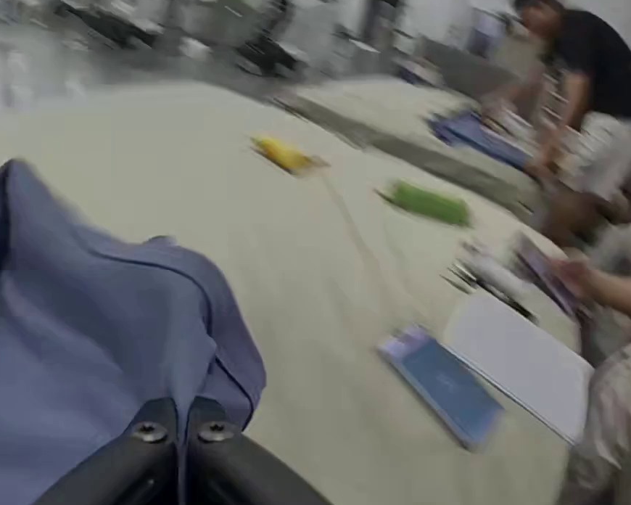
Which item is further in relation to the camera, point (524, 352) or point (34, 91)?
point (34, 91)

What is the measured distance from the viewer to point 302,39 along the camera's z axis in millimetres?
4448

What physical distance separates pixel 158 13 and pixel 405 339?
536.9 cm

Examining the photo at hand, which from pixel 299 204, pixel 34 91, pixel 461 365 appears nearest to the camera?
pixel 461 365

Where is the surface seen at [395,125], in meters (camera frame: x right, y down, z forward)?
(0.367, -0.535, 1.739)

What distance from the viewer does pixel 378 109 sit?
6.290ft

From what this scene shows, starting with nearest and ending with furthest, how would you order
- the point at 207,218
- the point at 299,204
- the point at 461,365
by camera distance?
the point at 461,365, the point at 207,218, the point at 299,204

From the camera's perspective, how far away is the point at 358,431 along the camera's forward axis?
359 millimetres

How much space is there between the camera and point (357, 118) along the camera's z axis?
168.6 cm

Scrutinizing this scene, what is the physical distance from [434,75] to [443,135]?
1.688 m

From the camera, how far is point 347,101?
1.893 metres

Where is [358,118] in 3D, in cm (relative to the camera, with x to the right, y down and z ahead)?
(20.0, -55.0, 168.7)

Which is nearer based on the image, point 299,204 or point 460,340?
point 460,340

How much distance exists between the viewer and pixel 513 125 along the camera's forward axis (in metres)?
2.341

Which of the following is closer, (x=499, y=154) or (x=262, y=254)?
(x=262, y=254)

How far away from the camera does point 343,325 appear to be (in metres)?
0.465

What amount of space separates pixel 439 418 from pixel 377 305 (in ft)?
0.533

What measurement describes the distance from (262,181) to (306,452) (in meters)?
0.469

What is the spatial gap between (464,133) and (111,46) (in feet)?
14.640

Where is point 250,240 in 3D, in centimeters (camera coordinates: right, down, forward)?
(-8.5, -1.6, 54.0)

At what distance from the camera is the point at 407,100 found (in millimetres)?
2273

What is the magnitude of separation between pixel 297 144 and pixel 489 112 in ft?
6.695

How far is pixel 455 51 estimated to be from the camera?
3.079 meters
